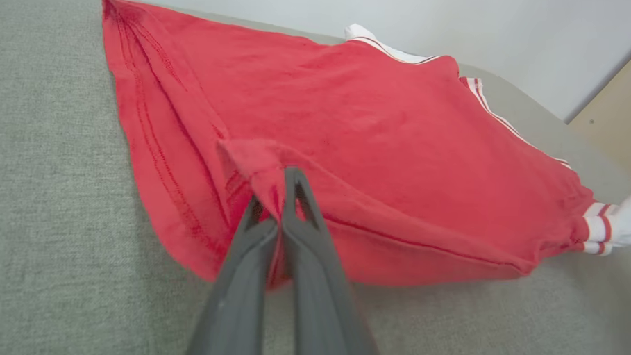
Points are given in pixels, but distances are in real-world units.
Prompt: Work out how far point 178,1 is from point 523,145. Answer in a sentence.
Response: It comes to 526 millimetres.

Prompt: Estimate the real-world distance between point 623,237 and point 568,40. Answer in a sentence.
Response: I'd say 956 millimetres.

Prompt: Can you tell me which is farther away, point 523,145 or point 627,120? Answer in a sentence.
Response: The more distant is point 627,120.

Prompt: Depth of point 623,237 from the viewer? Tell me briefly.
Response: 278 millimetres or so.

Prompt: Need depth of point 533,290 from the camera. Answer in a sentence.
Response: Point 533,290 sits about 255 millimetres away.

